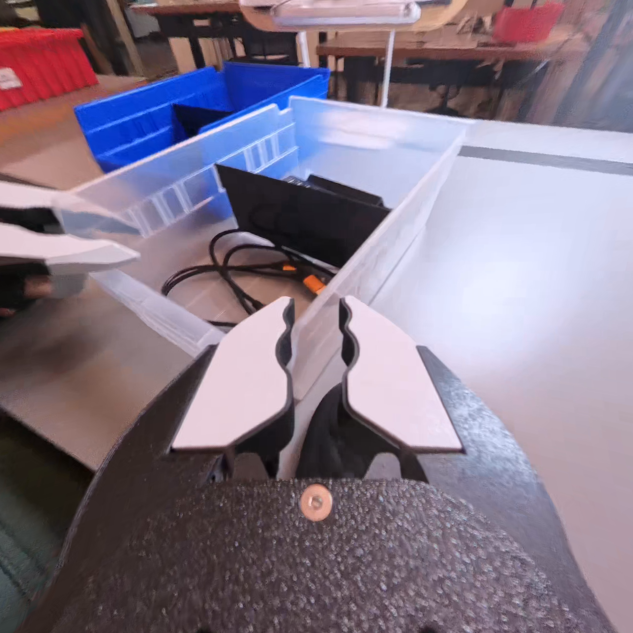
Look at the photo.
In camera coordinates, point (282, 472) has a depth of 166 mm.
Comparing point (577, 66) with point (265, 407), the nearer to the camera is point (265, 407).
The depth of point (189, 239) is 291 mm.
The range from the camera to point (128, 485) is 56 mm.
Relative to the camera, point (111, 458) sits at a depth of 60 mm.
